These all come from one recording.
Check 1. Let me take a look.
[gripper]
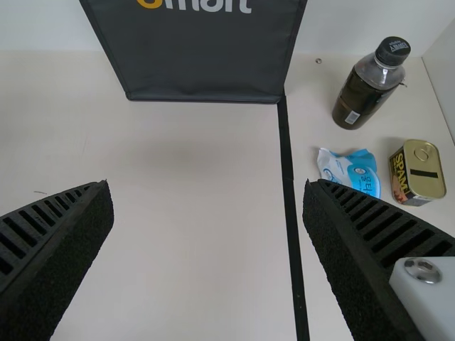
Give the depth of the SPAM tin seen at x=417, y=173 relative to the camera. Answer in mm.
428
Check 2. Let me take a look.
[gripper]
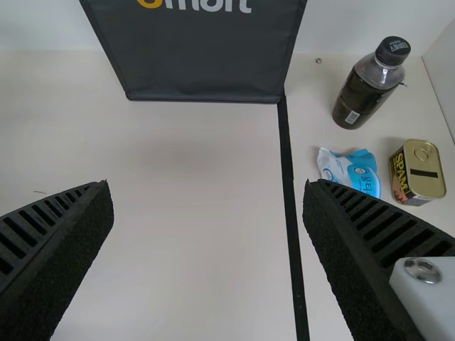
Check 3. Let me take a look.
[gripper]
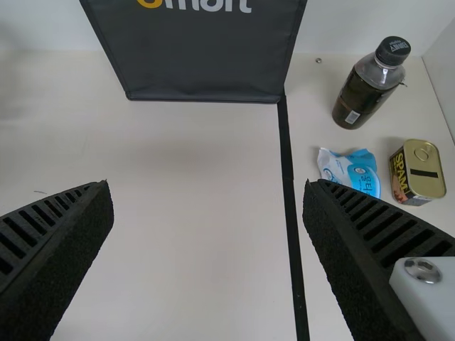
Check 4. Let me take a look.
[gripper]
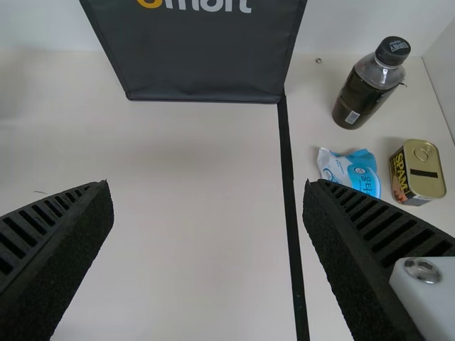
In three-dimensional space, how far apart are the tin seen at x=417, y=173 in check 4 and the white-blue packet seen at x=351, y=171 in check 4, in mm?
111
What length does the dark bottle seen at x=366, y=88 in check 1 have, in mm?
166
